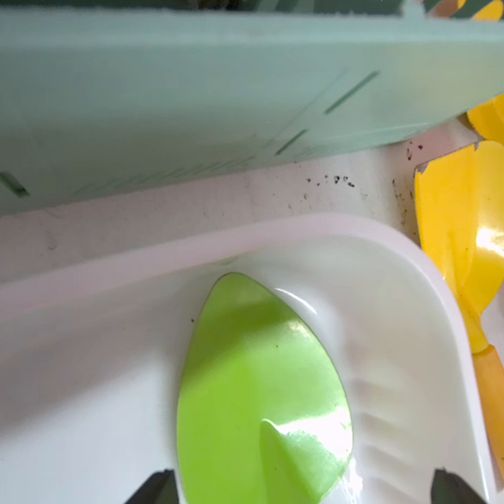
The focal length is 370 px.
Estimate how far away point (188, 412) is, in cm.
13.4
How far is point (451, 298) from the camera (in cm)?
11.5
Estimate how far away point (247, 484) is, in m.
0.144
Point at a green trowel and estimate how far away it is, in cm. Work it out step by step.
Pixel: (265, 439)
Opposite edges: (178, 447), (352, 445)
Apparent size = √((352 - 178)² + (447 - 445)²) = 174 px
Real size ≈ 7.3 cm
Depth = focal length · real size / apparent size = 370 · 7.3 / 174 = 15.5 cm
